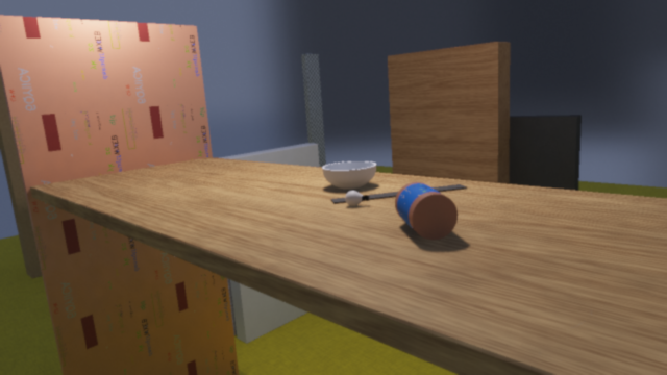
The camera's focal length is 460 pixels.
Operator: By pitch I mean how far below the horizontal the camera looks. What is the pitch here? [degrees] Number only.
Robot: 12
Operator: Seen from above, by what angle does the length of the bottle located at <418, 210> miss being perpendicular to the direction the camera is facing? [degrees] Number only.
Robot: 83
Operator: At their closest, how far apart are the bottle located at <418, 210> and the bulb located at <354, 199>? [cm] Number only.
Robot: 9
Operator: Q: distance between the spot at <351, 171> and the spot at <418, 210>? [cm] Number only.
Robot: 33
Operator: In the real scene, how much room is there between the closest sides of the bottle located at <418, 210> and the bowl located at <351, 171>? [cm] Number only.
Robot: 21
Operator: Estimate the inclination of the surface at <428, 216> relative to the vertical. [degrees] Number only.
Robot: 0
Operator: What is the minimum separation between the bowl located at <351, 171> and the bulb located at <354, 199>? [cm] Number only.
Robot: 10
